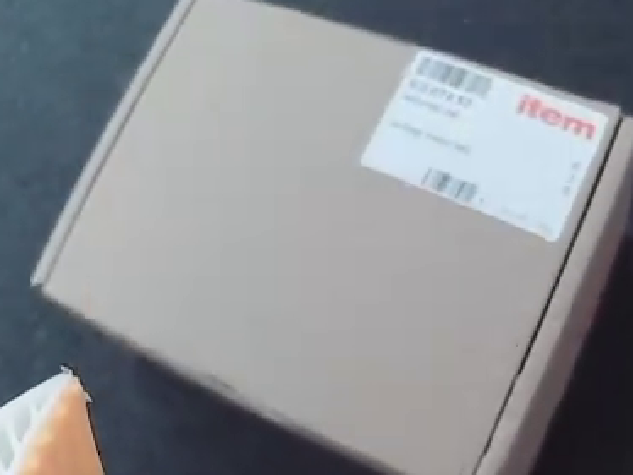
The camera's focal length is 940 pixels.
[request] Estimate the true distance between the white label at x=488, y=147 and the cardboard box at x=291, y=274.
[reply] 72 mm.
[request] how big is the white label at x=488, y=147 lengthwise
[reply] 68 mm.
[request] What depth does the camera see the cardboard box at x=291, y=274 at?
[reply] 287 mm.
